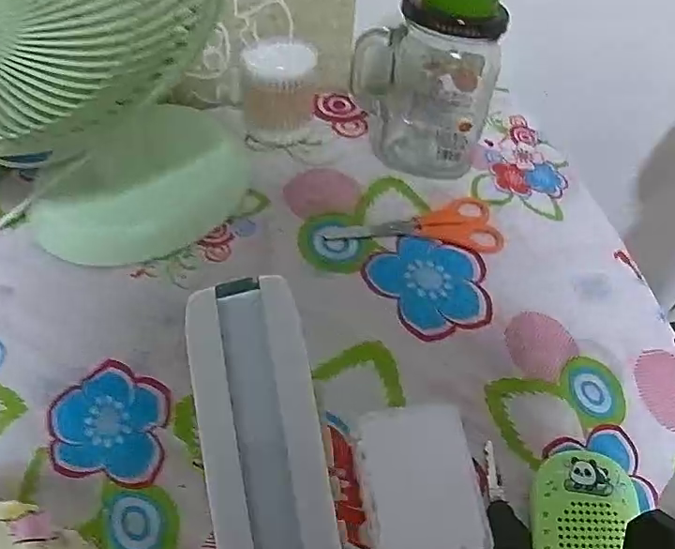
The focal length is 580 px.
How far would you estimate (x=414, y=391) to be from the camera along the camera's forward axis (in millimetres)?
327

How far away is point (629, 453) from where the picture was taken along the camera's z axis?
311 millimetres

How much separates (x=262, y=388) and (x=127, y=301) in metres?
0.289

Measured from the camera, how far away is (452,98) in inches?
15.24

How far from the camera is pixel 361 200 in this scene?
0.426 m

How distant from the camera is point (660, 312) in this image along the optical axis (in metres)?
0.389

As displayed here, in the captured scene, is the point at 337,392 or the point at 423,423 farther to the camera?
the point at 337,392

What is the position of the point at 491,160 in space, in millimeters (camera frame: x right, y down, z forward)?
(129, -102, 476)

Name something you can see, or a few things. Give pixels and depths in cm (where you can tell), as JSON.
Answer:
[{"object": "cotton-swab jar", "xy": [277, 95], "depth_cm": 42.9}, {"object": "long white remote control", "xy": [277, 531], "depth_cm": 8.4}, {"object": "green panda speaker", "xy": [583, 531], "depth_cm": 27.0}, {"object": "white flat box", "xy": [419, 498], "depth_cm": 25.7}, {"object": "glass jar", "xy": [438, 90]}]

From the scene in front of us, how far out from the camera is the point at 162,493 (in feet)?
0.904

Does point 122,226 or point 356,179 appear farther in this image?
point 356,179

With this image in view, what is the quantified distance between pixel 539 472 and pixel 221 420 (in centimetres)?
25.3

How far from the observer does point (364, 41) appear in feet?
1.317

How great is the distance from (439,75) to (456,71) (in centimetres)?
1.2

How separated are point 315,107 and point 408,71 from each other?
0.138 metres

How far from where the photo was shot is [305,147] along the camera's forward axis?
0.463m

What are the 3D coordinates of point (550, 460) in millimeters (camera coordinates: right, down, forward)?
(121, 98, 295)

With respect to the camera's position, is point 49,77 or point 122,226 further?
point 122,226
